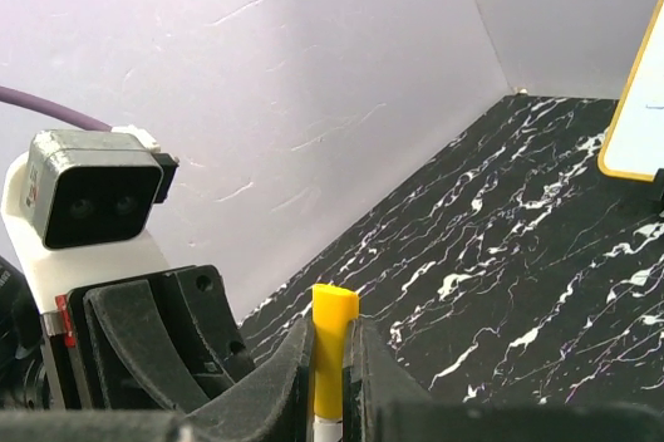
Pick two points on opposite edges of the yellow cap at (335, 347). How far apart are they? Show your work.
Physical span ≈ 4.3 cm
Opposite edges: (335, 286), (335, 420)
Span in the image = 420 - 286 = 134 px
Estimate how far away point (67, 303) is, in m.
0.182
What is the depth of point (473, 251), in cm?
56.7
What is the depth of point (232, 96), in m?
0.657
